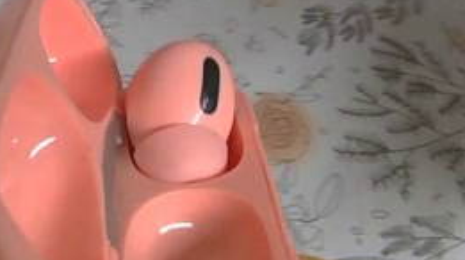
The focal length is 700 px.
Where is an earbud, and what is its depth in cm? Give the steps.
Position in the image: (179, 93)
Edge pixels: (125, 111), (234, 111)
Apparent size = 234 − 125 = 109 px
Physical size ≈ 1.4 cm
Depth = focal length × physical size ÷ apparent size = 700 × 1.4 ÷ 109 = 9.0 cm
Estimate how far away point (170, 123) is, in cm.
8.7
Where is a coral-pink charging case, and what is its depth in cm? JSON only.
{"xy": [116, 248], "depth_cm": 7.2}
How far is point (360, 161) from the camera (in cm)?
26.8
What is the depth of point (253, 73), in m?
0.276
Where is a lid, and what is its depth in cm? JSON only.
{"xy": [6, 250], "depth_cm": 5.1}
